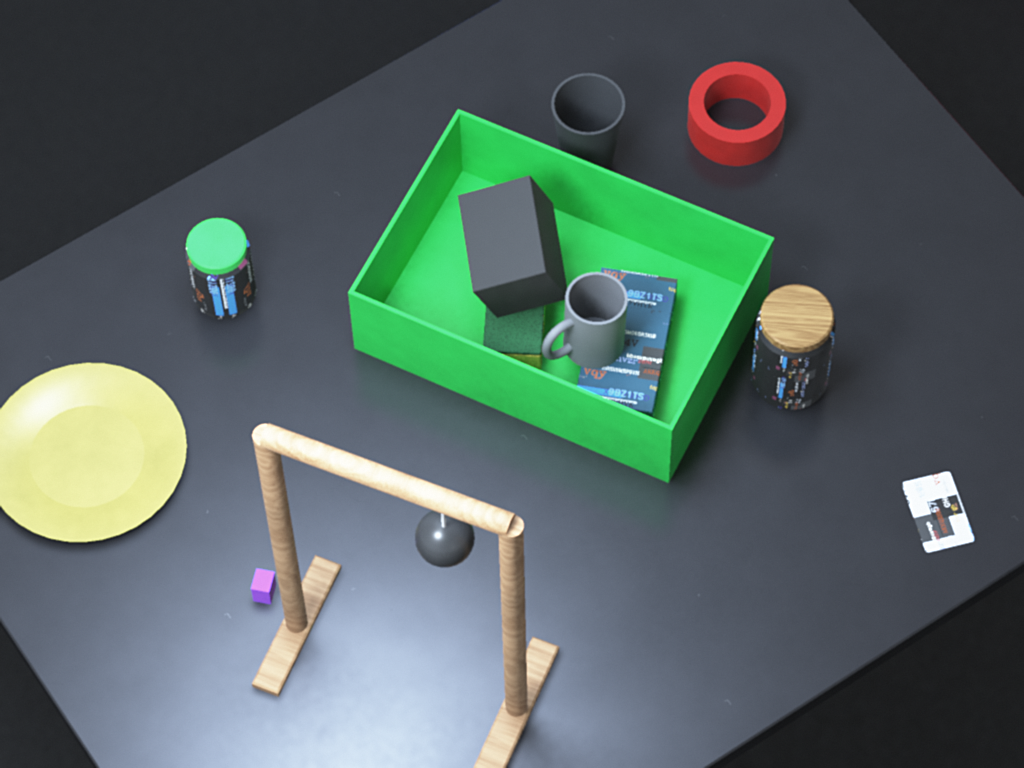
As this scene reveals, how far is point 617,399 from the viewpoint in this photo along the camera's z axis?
3.523m

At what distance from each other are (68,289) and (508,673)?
72.4 centimetres

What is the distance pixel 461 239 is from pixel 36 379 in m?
0.496

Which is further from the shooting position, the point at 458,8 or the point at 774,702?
the point at 458,8

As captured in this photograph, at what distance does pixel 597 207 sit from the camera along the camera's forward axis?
363.8 cm

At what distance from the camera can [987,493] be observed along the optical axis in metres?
3.508

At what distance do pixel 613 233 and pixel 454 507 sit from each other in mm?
729

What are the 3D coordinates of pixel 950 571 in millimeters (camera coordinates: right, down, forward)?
(463, 198, 3464)

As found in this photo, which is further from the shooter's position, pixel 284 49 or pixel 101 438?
pixel 284 49

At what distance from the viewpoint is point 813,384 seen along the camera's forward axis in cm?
351.6

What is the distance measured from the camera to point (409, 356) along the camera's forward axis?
3.558 meters

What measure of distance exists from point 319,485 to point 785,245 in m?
0.592

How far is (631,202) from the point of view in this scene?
11.793 feet

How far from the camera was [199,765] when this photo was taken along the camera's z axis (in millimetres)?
3369

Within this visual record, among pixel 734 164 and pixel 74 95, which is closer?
pixel 734 164

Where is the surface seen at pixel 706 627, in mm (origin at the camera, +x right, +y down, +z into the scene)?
(204, 255, 3436)

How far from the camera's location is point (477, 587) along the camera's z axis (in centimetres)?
346.2

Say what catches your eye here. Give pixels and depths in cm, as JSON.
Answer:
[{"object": "cup", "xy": [588, 117], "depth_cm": 369.5}, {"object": "mug", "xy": [591, 322], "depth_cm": 346.3}]
